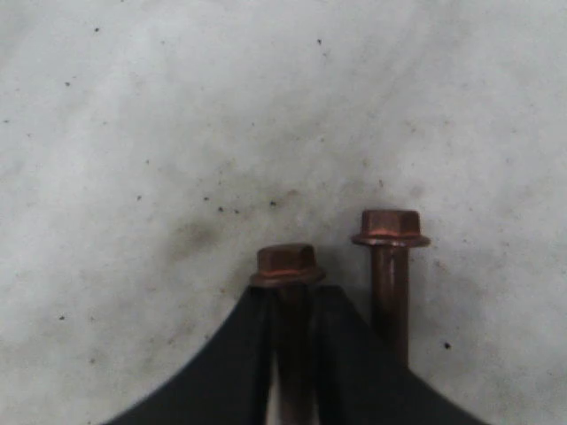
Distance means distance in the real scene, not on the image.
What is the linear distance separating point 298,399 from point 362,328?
1.28 inches

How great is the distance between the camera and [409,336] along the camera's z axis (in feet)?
0.408

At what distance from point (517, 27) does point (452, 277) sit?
0.078 meters

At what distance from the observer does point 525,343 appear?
123 mm

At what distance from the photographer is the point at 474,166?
12.9cm

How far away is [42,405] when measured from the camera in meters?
0.124

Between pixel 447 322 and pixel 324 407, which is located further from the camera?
pixel 447 322

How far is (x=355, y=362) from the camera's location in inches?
3.10

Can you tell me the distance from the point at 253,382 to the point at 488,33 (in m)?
0.120

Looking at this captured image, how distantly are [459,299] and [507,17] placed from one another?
0.086 m

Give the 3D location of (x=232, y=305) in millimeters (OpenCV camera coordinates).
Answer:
(-15, 32, 126)

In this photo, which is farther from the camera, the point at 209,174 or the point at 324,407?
the point at 209,174

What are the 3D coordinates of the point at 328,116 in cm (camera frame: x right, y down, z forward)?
(1.3, -2.3, 13.1)

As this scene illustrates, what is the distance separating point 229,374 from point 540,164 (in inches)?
4.24

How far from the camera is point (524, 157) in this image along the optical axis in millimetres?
129

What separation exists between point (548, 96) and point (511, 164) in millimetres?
24

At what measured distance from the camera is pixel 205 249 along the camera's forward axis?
0.128 metres

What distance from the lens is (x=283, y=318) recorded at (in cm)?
11.0

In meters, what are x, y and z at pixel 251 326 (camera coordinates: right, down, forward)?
(-0.007, 0.027, 0.091)

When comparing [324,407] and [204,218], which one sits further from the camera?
[204,218]

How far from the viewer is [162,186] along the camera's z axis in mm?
130
